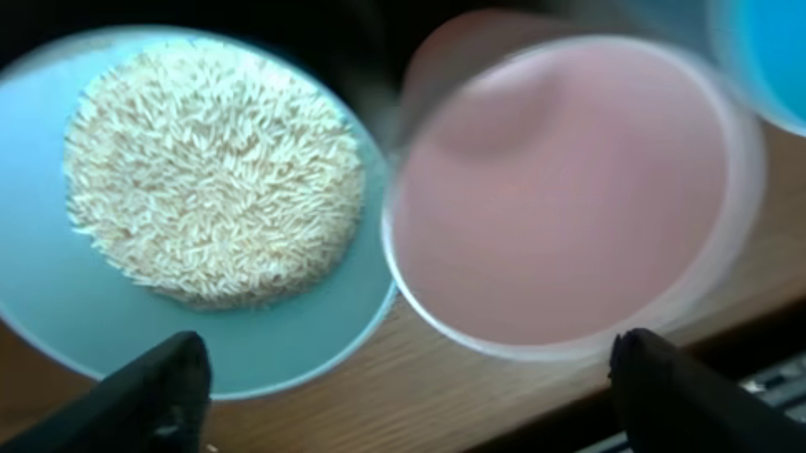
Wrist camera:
Would the pink-lined cup mostly fit inside a crop of the image's left half? no
If the gripper needs to reach the pink-lined cup, does it go right or left from the camera's viewpoint? right
With sorted(objs, key=lambda o: o.x), would the white bowl at <10, 267> appear after or before a detection at the image's centre column? before
